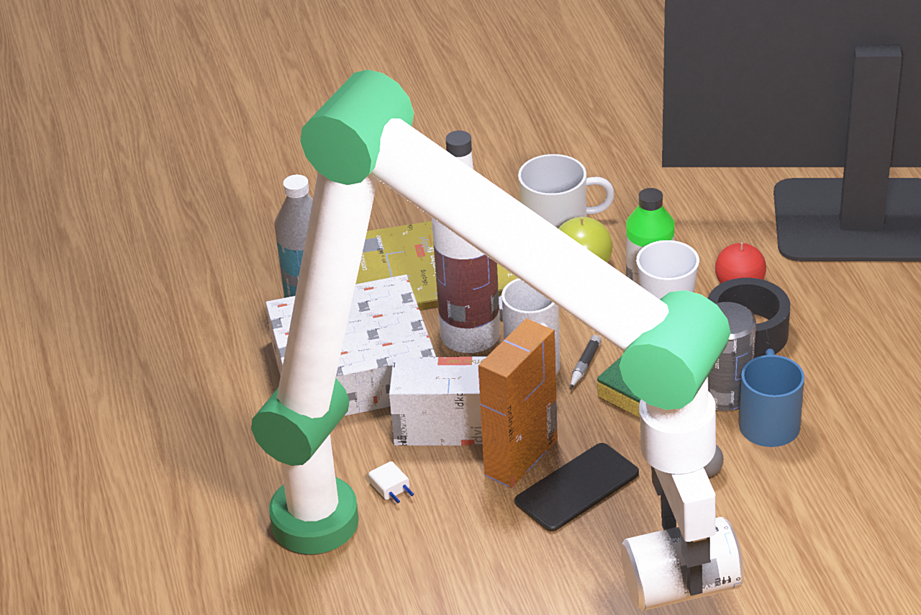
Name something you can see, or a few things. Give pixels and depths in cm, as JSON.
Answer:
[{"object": "marker", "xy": [586, 359], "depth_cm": 251.9}, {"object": "can", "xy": [668, 567], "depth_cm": 205.0}]

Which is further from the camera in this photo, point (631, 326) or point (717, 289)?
point (717, 289)

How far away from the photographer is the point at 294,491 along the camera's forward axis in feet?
7.476

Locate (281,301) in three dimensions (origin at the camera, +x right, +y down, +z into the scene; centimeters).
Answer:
(-22.2, -0.8, 254.9)

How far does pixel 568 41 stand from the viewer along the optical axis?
3.084 meters

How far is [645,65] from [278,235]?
2.434ft

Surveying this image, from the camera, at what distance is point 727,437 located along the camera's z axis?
2423 millimetres

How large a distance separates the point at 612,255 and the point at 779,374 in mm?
354

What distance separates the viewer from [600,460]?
2392mm

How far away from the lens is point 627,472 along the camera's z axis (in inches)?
93.53

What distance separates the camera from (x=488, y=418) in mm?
2326

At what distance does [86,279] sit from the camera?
2.708 m

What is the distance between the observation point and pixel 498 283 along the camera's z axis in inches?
103.97

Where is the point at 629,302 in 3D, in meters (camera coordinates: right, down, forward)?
(0.154, -0.004, 1.874)

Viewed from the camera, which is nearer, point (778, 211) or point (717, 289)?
point (717, 289)

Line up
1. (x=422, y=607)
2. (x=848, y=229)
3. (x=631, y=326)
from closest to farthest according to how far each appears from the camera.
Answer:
(x=631, y=326) → (x=422, y=607) → (x=848, y=229)

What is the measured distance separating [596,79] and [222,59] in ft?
1.855

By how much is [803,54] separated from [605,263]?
2.521 feet
